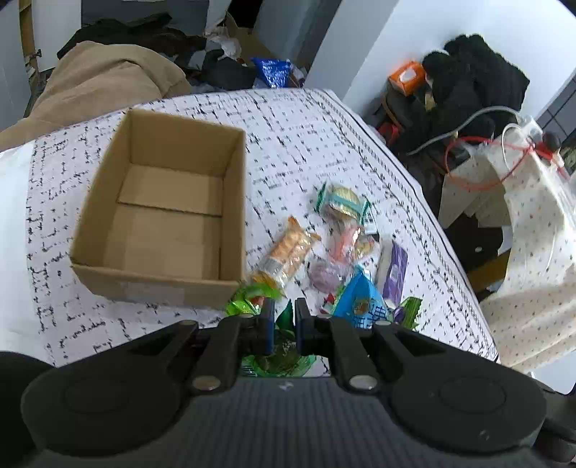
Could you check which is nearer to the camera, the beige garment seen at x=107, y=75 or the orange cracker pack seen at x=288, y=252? The orange cracker pack
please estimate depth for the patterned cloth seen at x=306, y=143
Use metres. Around 0.472 m
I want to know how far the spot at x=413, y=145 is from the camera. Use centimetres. Around 78.9 cm
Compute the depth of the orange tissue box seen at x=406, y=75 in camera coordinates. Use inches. Around 31.8 in
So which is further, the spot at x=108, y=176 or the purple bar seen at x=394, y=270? The purple bar seen at x=394, y=270
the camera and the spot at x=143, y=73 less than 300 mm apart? No
